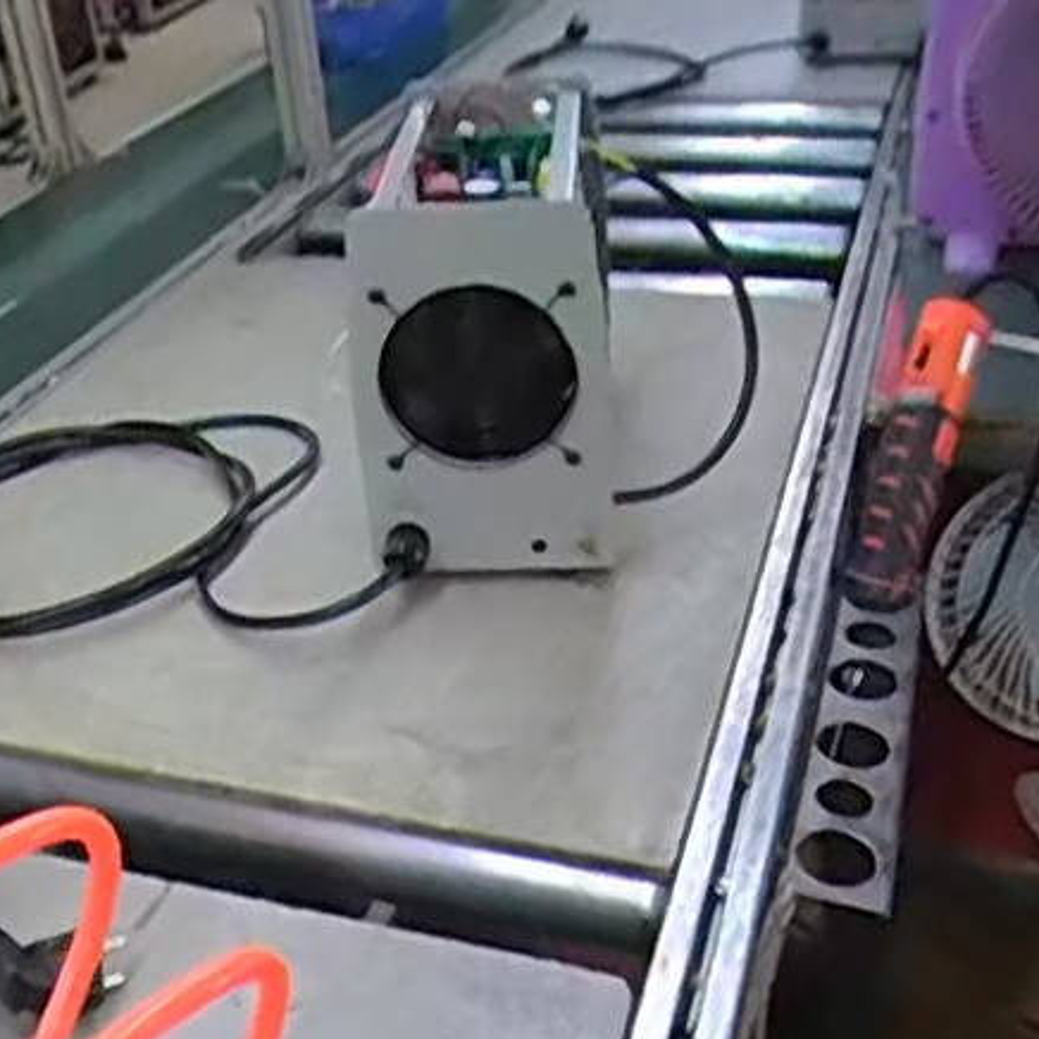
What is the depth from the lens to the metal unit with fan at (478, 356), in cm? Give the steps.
Edges: (466, 86), (490, 573)
True span parallel to the image plane ≈ 32.0 cm
Span in pixels = √((490 - 466)² + (573 - 86)²) = 488 px
Focal length ≈ 1390 px
Distance from the camera = focal length · true span / span in pixels = 1390 · 32.0 / 488 = 91.1 cm
